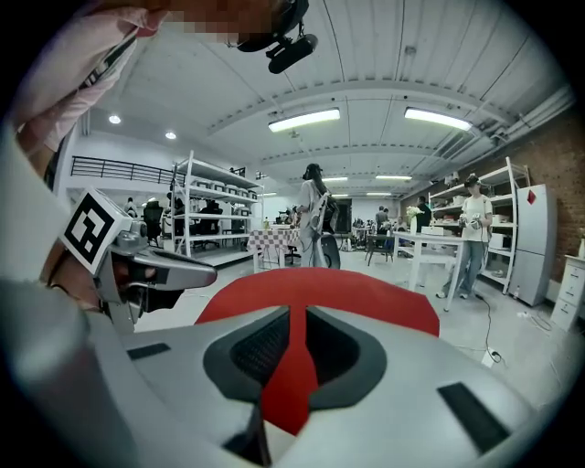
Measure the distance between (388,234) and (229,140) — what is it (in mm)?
4192

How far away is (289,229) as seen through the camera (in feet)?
6.719

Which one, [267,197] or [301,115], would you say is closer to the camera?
[301,115]

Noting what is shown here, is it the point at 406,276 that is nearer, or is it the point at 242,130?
the point at 406,276

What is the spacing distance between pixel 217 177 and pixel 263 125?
144.5 centimetres

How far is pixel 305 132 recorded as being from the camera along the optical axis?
2629mm

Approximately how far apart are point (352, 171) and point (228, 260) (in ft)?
15.451

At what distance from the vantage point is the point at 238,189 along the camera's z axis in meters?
2.860

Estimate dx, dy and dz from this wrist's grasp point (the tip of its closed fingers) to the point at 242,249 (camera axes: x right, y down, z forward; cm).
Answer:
(-129.3, 29.5, 331.8)

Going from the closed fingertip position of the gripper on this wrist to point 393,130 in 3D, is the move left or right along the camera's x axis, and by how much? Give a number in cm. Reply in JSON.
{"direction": "right", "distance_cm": 210.5}

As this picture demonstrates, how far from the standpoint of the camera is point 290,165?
13.818 feet

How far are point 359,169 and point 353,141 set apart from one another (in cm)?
160.5

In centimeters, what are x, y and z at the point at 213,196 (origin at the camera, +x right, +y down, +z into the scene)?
(-161.2, -79.9, 251.3)

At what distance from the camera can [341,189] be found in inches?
191.79

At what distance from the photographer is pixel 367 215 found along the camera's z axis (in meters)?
4.823

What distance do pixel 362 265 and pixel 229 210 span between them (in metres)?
4.941

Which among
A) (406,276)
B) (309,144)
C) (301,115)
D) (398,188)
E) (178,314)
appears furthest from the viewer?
(398,188)

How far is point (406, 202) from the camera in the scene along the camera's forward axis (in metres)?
4.162

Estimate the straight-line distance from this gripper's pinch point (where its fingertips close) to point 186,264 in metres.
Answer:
0.125

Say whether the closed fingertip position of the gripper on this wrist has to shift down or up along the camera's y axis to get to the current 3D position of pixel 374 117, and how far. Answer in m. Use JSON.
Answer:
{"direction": "up", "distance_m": 2.272}

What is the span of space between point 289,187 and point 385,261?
3931 millimetres

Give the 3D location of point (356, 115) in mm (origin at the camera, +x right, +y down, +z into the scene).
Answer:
(1153, -2226, 1933)

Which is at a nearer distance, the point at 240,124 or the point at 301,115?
the point at 301,115

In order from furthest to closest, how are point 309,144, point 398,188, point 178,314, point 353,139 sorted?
1. point 398,188
2. point 309,144
3. point 353,139
4. point 178,314

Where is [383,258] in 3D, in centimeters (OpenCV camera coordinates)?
(239.8, 57.8, 328.2)

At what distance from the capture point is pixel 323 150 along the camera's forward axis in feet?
10.841

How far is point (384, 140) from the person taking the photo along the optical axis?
2.508 metres
